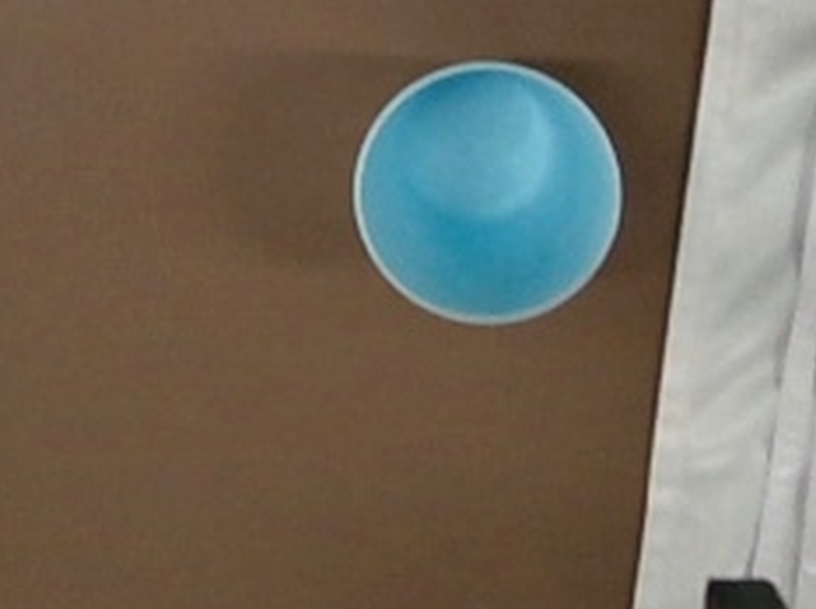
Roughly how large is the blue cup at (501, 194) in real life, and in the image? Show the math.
Real size ≈ 8.6 cm
Edges: (355, 194), (618, 194)
Size in the image = 618 − 355 = 263 px
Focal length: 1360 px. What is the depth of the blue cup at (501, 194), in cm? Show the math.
Depth = focal length × real size / size in the image = 1360 × 8.6 / 263 = 44.5 cm
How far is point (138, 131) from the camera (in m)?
0.476
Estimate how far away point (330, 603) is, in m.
0.501
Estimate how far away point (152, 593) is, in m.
0.502
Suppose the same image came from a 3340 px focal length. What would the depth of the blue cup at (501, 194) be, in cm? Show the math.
Depth = focal length × real size / size in the image = 3340 × 8.6 / 263 = 109.2 cm
